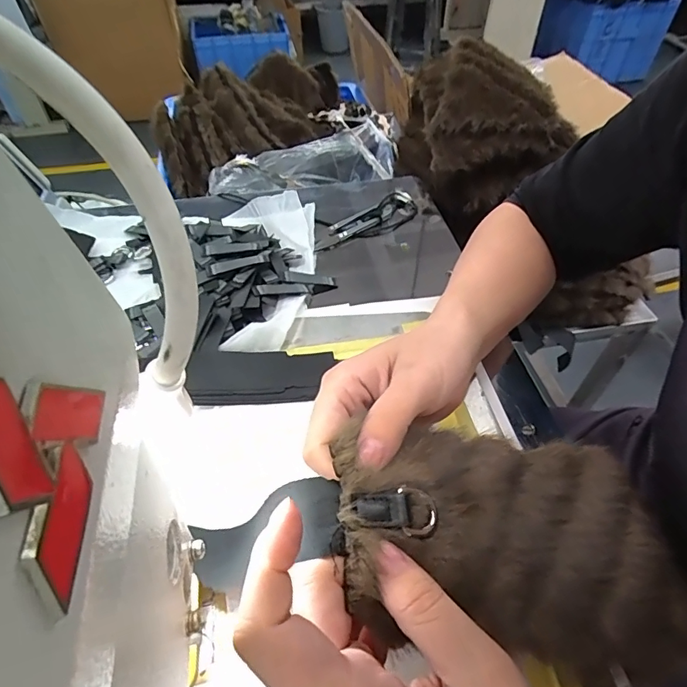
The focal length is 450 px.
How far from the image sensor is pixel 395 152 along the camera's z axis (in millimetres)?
567

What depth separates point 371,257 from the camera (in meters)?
0.425

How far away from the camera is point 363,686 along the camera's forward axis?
127mm

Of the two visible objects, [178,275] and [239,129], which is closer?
[178,275]

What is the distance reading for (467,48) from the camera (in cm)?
53.7

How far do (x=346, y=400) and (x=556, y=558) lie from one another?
0.127 meters

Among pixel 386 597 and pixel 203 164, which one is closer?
pixel 386 597

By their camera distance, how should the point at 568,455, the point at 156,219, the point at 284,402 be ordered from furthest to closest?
the point at 284,402, the point at 568,455, the point at 156,219

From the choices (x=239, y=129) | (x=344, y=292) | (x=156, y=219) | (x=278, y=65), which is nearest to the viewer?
(x=156, y=219)

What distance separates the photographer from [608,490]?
0.259 meters

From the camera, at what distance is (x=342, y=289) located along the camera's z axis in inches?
15.52

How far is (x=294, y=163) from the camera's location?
0.550 metres

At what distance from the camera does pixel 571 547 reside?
226mm

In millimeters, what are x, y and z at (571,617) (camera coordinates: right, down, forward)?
(102, 123, 204)

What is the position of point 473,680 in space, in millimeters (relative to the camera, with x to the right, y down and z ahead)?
(38, 99, 133)

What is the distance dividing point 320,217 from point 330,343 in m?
0.163

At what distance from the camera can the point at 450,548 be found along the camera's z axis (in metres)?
0.172

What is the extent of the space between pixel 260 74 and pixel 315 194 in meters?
0.370

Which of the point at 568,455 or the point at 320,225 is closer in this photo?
the point at 568,455

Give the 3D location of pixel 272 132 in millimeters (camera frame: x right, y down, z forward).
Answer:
(-103, -308, 665)

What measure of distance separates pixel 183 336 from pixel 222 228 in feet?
1.060

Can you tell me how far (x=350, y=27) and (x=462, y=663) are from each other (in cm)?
91.2

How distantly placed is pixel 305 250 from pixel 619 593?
12.87 inches
